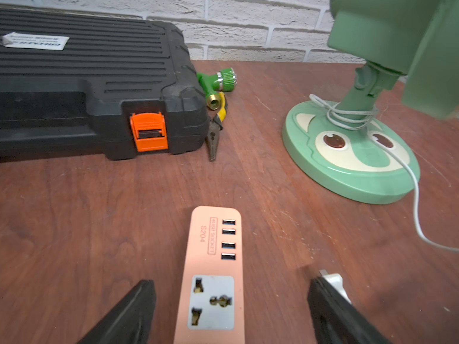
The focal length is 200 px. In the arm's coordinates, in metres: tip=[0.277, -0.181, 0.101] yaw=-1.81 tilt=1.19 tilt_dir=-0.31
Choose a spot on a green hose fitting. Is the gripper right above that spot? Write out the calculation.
Green hose fitting: at (217, 82)
Spot straight below the gripper: (218, 306)
Error right in the picture: about -0.017 m
Error up in the picture: about 0.342 m
Picture right, in the arm's axes = (cos(yaw), sin(yaw)) = (cos(-1.81), sin(-1.81)) = (-0.237, -0.972)
Picture up, in the arm's axes = (-sin(yaw), cos(yaw)) = (0.972, -0.237)
Move = error right * picture right + error up * picture up = -0.017 * (-0.237, -0.972) + 0.342 * (0.972, -0.237) = (0.336, -0.065) m
Target = tip + move = (0.277, -0.181) + (0.336, -0.065) = (0.613, -0.246) m
Distance to move = sqrt(0.336^2 + (-0.065)^2) = 0.342 m
Lined up (within 0.02 m)? 0.342 >= 0.02, so no
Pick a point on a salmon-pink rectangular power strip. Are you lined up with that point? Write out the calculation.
Salmon-pink rectangular power strip: at (211, 301)
Spot straight below the gripper: (218, 306)
Error right in the picture: about -0.005 m
Error up in the picture: about 0.003 m
Picture right, in the arm's axes = (cos(yaw), sin(yaw)) = (cos(-1.81), sin(-1.81)) = (-0.237, -0.972)
Picture up, in the arm's axes = (-sin(yaw), cos(yaw)) = (0.972, -0.237)
Move = error right * picture right + error up * picture up = -0.005 * (-0.237, -0.972) + 0.003 * (0.972, -0.237) = (0.004, 0.004) m
Target = tip + move = (0.277, -0.181) + (0.004, 0.004) = (0.281, -0.177) m
Distance to move = sqrt(0.004^2 + 0.004^2) = 0.006 m
Lined up (within 0.02 m)? 0.006 < 0.02, so yes
